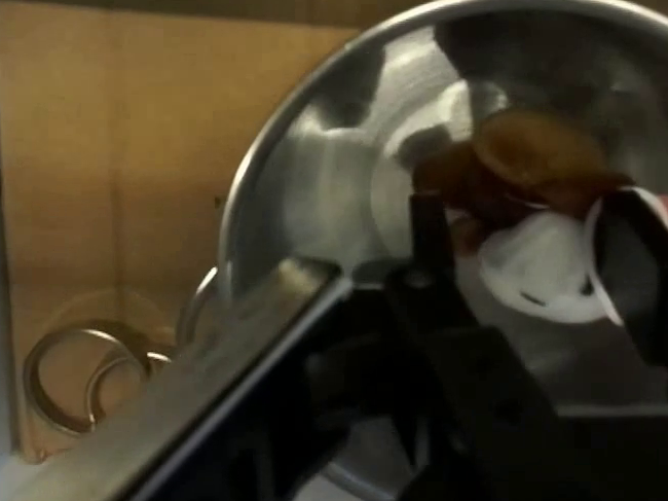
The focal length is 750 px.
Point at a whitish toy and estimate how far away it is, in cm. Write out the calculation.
Position in the image: (534, 269)
Edges: (523, 221), (549, 319)
Size in the image = sqrt((549 - 523)^2 + (319 - 221)^2) = 101 px
True size: about 2.3 cm
Distance from the camera = focal length * true size / size in the image = 750 * 2.3 / 101 = 17.1 cm
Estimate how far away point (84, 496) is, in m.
0.079
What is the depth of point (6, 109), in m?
0.196
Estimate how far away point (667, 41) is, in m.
0.161
